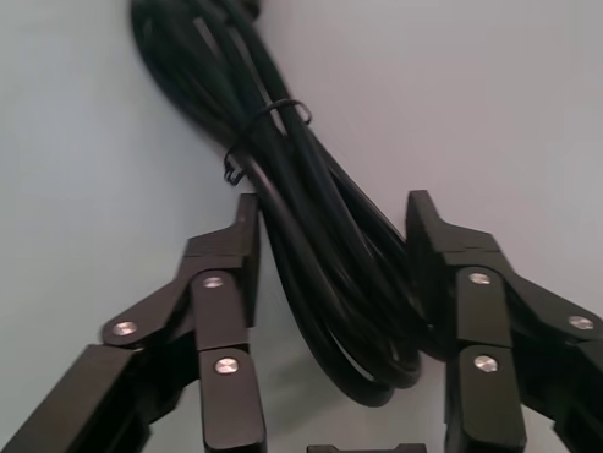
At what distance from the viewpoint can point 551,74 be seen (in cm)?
23.1

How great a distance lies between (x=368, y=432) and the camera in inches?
7.53

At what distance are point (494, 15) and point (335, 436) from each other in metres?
0.20

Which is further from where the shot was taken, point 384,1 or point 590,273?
point 384,1

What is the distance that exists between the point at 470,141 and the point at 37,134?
0.650 feet

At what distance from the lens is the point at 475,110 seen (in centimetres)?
22.9

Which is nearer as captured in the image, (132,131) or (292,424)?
(292,424)

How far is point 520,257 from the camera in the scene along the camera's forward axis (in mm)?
207

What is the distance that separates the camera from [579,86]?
22.8cm

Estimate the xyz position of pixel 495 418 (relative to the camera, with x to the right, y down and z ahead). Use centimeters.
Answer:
(3.0, 3.0, 8.4)

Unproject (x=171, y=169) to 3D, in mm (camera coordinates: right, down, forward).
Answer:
(-58, -26, 237)

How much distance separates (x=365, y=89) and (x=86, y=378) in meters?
0.18

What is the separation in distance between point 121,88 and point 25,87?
50 mm

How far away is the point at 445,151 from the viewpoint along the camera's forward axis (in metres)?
0.23

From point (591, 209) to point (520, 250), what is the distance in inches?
1.33

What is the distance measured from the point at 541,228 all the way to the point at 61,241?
201mm

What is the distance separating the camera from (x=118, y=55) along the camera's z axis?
25.8cm

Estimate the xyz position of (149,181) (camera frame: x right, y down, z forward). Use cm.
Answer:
(-6.7, -2.0, 23.6)

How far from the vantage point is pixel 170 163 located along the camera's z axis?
238 millimetres

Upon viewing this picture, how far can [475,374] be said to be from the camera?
0.09m
